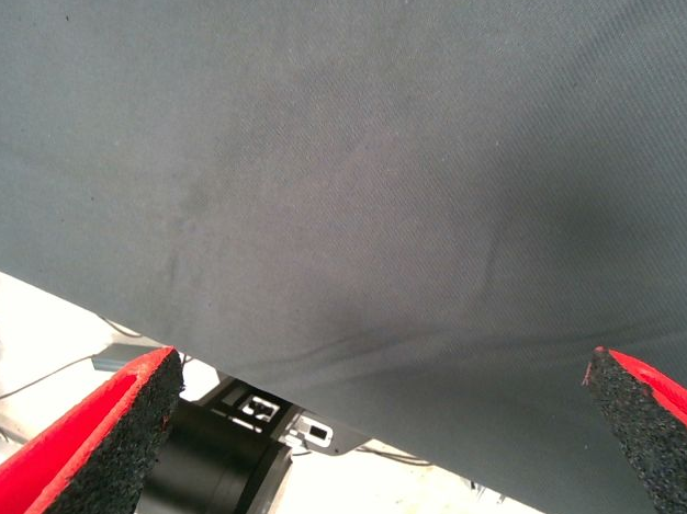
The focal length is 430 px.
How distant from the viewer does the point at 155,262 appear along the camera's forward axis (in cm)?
17.6

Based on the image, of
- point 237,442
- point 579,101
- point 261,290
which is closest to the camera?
point 579,101

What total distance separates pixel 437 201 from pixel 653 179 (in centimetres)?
6.1

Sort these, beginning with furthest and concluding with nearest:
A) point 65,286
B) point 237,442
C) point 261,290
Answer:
1. point 237,442
2. point 65,286
3. point 261,290

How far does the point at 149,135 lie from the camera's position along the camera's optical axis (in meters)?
0.158

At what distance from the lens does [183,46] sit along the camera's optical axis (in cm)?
14.3

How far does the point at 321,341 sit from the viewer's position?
16.6 centimetres

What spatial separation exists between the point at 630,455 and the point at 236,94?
0.482ft

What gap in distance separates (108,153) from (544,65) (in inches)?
6.15

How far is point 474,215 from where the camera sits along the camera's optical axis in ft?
0.444

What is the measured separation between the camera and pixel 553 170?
0.125 meters

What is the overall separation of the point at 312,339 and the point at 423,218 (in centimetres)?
6.5

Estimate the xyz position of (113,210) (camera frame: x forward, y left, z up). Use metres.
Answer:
(0.174, 0.094, 0.019)

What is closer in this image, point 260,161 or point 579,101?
point 579,101

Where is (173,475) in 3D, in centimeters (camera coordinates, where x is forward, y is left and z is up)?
(41.3, 16.8, -21.7)

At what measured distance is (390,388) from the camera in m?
0.165

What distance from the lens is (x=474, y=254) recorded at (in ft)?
0.457

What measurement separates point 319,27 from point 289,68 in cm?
1.5

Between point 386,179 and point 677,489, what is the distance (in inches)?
4.11

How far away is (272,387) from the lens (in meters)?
0.180

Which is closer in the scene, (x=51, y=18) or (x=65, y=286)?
(x=51, y=18)

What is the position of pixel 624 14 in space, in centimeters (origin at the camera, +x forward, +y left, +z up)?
(10.9, -7.3, 6.3)

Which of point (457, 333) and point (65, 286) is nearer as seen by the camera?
point (457, 333)
